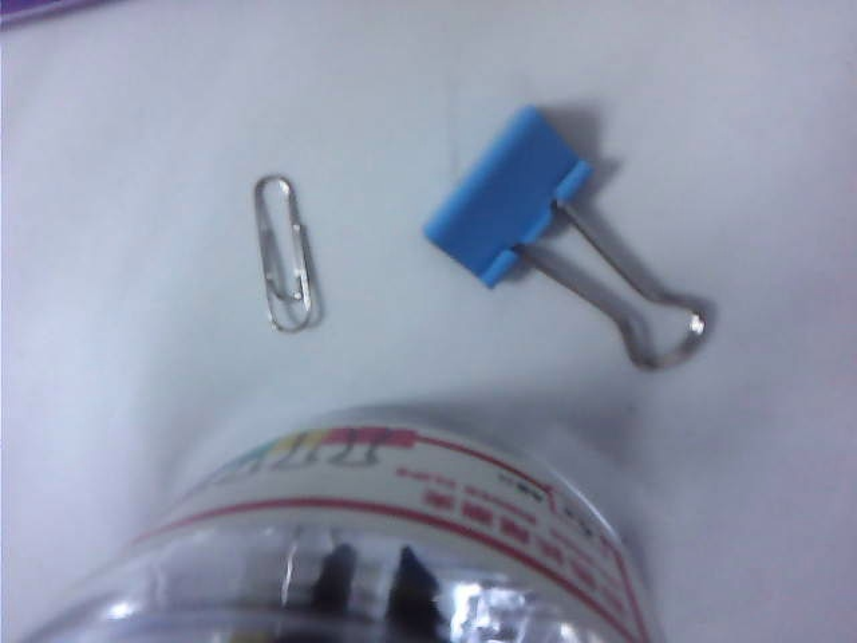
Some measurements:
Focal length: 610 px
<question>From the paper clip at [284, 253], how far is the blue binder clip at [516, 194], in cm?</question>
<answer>Roughly 4.3 cm.</answer>
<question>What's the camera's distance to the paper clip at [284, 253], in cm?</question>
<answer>11.0 cm, roughly.</answer>
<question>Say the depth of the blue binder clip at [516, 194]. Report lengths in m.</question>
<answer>Approximately 0.097 m.</answer>
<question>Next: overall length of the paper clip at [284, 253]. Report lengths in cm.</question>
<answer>That's around 2.8 cm.</answer>
